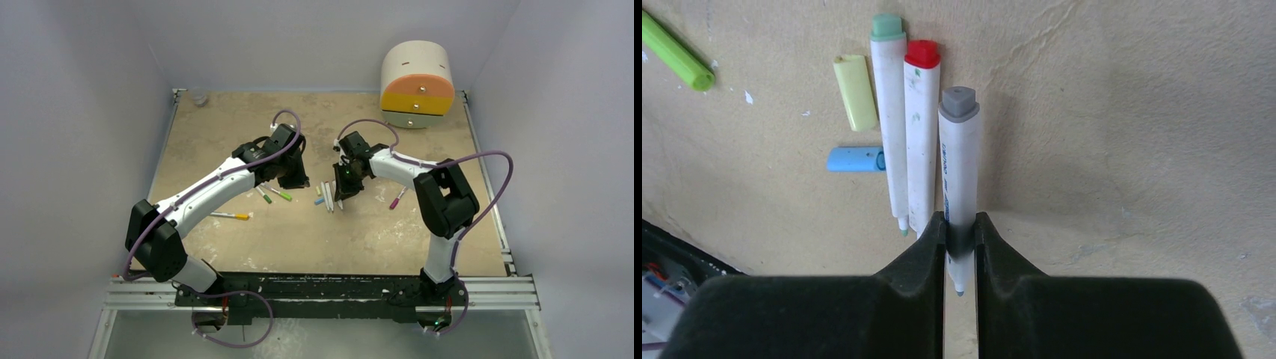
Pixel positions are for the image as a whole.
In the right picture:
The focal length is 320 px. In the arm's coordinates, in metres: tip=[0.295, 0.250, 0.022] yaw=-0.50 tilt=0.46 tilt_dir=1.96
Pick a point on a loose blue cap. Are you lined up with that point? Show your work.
Loose blue cap: pixel (854, 159)
Going straight down, the gripper lands at: (969, 204)
Gap right in the image ≈ -0.055 m
Gap up in the image ≈ 0.020 m
Image right, in the arm's axes = (cos(yaw), sin(yaw)) = (cos(-0.50), sin(-0.50)) = (0.878, -0.479)
Image up, in the arm's axes = (-sin(yaw), cos(yaw)) = (0.479, 0.878)
Move = gap right × image right + gap up × image up = -0.055 × (0.878, -0.479) + 0.020 × (0.479, 0.878) = (-0.039, 0.044) m
Goal = tip + move = (0.295, 0.250) + (-0.039, 0.044) = (0.256, 0.294) m
Distance to move = √((-0.039)² + 0.044²) = 0.059 m
Lined up (within 0.02 m)? 0.059 ≥ 0.02, so no
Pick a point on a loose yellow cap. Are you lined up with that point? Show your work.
Loose yellow cap: pixel (854, 92)
Going straight down, the gripper lands at: (969, 204)
Gap right in the image ≈ -0.045 m
Gap up in the image ≈ 0.055 m
Image right, in the arm's axes = (cos(yaw), sin(yaw)) = (cos(-0.50), sin(-0.50)) = (0.878, -0.479)
Image up, in the arm's axes = (-sin(yaw), cos(yaw)) = (0.479, 0.878)
Move = gap right × image right + gap up × image up = -0.045 × (0.878, -0.479) + 0.055 × (0.479, 0.878) = (-0.013, 0.070) m
Goal = tip + move = (0.295, 0.250) + (-0.013, 0.070) = (0.282, 0.320) m
Distance to move = √((-0.013)² + 0.070²) = 0.071 m
Lined up (within 0.02 m)? 0.071 ≥ 0.02, so no
